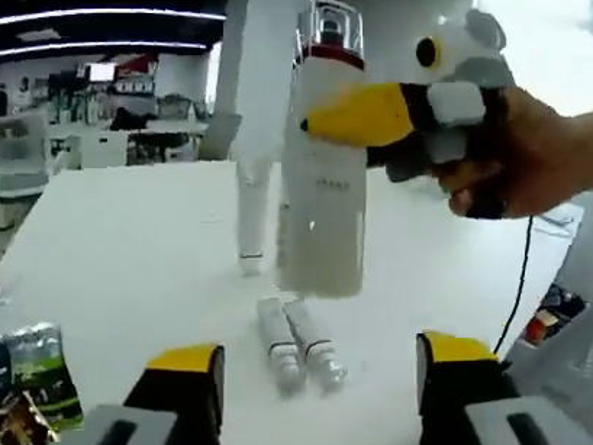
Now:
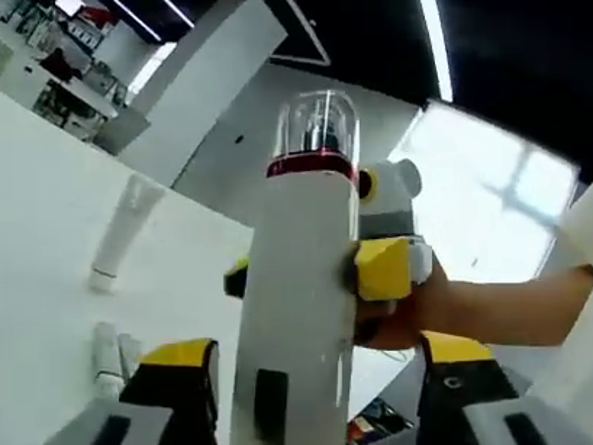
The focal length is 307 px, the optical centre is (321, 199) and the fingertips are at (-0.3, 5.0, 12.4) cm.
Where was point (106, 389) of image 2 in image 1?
[280, 360]
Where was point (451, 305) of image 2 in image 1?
[568, 144]
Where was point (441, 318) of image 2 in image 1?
[567, 163]
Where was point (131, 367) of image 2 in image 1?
[301, 329]
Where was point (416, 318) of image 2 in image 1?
[540, 173]
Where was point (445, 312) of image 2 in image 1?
[568, 154]
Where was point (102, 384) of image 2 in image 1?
[276, 357]
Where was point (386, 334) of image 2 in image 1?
[517, 201]
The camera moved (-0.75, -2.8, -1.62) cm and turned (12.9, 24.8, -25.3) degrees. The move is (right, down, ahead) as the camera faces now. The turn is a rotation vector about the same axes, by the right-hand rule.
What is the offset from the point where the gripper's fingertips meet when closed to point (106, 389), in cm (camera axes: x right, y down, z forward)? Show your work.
In image 1: (280, 360)
Lens distortion: too large to triangulate
Depth by eye ≈ 19.1 cm
Right of the camera ≈ -20.1 cm
Down from the camera ≈ 17.8 cm
From the fingertips = (right, down, depth) - fingertips = (-20.1, 17.8, 19.1) - (-0.3, 5.0, 12.4) = (-19.8, 12.8, 6.7) cm
Between the fingers? no
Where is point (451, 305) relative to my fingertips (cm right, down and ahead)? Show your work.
In image 1: (568, 144)
Lens distortion: too large to triangulate
Depth by eye ≈ 24.2 cm
Right of the camera ≈ 11.5 cm
Down from the camera ≈ 9.4 cm
From the fingertips = (right, down, depth) - fingertips = (11.5, 9.4, 24.2) - (-0.3, 5.0, 12.4) = (11.8, 4.4, 11.8) cm
Between the fingers? no
